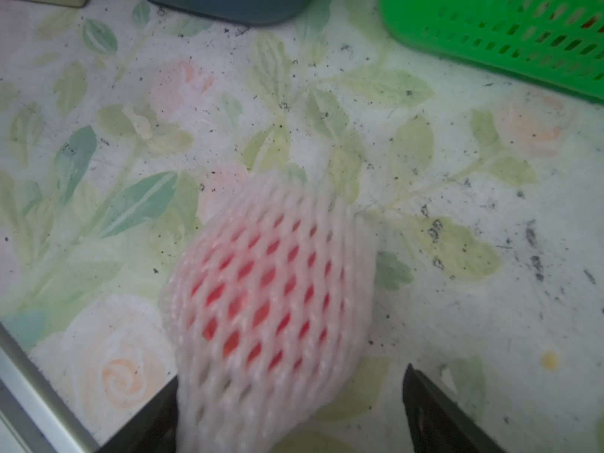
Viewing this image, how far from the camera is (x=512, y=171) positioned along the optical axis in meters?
0.149

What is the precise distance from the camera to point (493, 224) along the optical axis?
0.463 feet

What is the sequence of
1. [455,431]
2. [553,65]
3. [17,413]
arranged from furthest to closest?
1. [553,65]
2. [17,413]
3. [455,431]

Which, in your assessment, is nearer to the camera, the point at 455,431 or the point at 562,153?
the point at 455,431

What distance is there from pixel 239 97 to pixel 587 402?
238 millimetres

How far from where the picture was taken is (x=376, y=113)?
0.159 metres

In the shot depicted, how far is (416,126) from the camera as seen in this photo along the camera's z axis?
156 mm

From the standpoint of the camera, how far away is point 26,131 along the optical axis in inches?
6.24

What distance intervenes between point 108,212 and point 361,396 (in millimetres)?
165

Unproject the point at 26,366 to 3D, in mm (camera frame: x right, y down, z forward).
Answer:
(-142, 67, 126)

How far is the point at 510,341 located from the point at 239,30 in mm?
235

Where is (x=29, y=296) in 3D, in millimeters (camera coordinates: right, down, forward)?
(-147, 35, 134)

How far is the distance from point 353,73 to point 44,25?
0.701 feet

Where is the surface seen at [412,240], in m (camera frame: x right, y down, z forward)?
(0.060, 0.007, 0.139)

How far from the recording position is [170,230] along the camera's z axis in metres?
0.142

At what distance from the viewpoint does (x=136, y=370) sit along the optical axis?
12.5 cm

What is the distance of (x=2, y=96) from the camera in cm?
16.5

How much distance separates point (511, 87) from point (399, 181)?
94 mm

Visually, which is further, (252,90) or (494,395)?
(252,90)

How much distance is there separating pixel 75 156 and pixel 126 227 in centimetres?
5.6

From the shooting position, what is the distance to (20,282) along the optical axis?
13.6 cm

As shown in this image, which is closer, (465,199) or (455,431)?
(455,431)

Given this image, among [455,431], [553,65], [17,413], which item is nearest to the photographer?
[455,431]
